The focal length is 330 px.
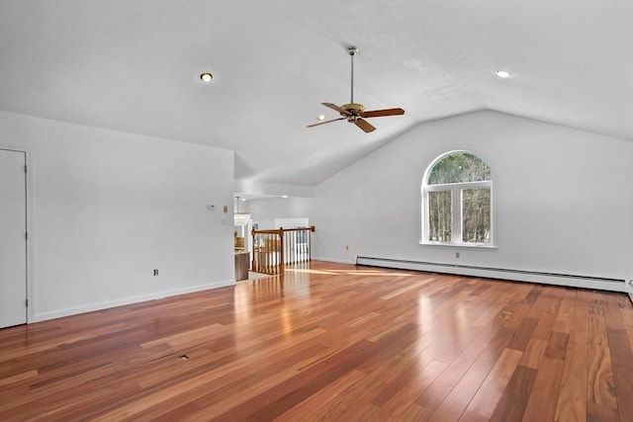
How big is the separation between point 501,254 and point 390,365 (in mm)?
4580

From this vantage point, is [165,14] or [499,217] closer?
[165,14]

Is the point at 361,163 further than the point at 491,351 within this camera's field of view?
Yes

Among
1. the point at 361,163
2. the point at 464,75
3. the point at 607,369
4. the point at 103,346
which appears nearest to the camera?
the point at 607,369

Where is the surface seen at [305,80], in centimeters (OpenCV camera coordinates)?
(-15, -174, 439)

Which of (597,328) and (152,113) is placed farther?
(152,113)

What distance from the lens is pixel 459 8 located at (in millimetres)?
2525

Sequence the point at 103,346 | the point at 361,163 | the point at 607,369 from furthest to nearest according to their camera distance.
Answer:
the point at 361,163 → the point at 103,346 → the point at 607,369

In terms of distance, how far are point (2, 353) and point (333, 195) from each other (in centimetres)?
680

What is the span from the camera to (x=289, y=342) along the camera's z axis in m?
3.28

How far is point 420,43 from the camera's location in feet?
11.4

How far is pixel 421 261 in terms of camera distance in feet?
23.6

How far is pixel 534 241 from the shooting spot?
593 centimetres

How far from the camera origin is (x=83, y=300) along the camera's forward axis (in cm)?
432

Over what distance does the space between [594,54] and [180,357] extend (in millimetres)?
4324

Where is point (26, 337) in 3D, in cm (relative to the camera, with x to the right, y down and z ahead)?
(-311, 136, 352)

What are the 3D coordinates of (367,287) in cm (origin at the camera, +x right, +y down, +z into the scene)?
(89, 133, 573)

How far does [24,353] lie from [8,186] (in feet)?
6.42

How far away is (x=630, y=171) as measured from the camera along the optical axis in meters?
5.09

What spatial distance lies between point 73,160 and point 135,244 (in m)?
1.36

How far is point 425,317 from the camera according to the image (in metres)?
4.03

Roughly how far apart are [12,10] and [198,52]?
56.6 inches

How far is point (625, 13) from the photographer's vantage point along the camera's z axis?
1.97 m
